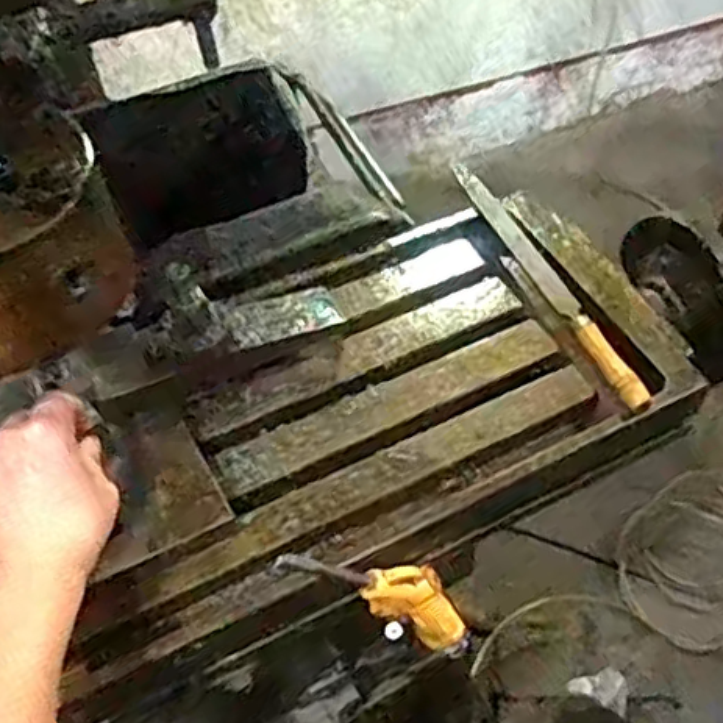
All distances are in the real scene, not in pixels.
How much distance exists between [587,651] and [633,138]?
5.129ft

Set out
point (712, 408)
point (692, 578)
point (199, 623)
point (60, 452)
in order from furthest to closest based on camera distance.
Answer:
point (712, 408)
point (692, 578)
point (199, 623)
point (60, 452)

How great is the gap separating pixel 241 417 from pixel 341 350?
88 millimetres

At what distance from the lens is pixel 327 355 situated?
630 millimetres

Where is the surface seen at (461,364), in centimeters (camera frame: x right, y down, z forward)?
(7.3, 0.4, 61.7)

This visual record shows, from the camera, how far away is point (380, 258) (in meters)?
0.69

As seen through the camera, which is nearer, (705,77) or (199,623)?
(199,623)

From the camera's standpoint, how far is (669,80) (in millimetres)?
2394

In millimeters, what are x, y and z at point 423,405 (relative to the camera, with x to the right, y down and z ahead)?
(45, 31, 594)

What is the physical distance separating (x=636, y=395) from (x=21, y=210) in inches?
15.08

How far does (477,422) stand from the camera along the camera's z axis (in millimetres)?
581

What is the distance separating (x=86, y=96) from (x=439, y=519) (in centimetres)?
49.7

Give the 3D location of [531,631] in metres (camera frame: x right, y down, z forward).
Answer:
(0.243, 0.384, 1.195)

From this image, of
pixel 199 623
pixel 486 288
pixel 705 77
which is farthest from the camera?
pixel 705 77

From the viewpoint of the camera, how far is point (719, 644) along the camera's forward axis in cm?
137.8

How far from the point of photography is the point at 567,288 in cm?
64.5

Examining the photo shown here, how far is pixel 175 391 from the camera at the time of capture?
0.60 m

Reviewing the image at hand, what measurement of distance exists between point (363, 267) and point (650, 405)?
0.798 feet

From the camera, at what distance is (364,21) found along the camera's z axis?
1.84 m

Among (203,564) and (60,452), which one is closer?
(60,452)

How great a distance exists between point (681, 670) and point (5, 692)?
1249 mm

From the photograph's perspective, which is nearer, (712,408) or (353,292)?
(353,292)

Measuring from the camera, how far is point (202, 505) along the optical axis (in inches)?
20.93
